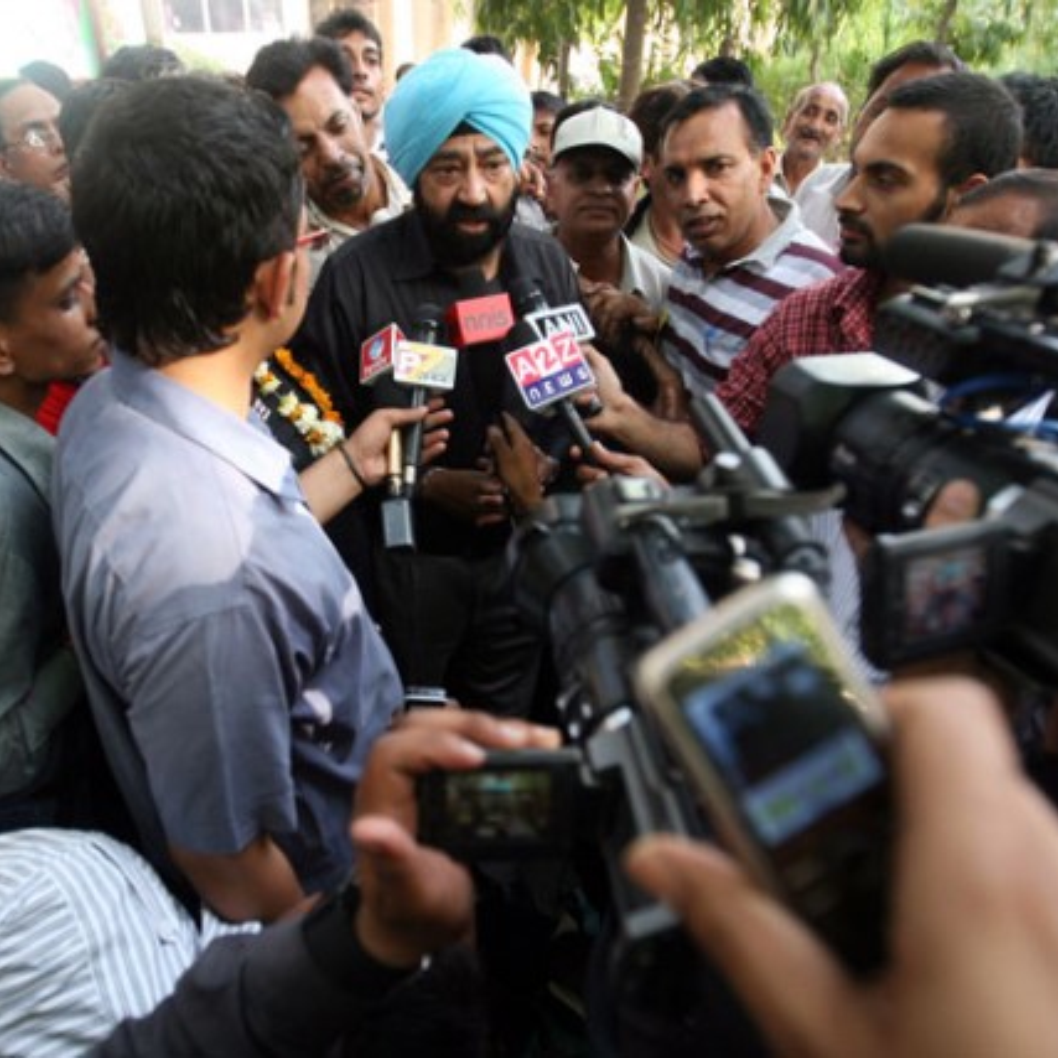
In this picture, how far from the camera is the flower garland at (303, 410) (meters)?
1.336m
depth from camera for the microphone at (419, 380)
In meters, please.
1.277m
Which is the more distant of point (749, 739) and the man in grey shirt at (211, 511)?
The man in grey shirt at (211, 511)
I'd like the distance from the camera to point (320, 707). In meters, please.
0.871m
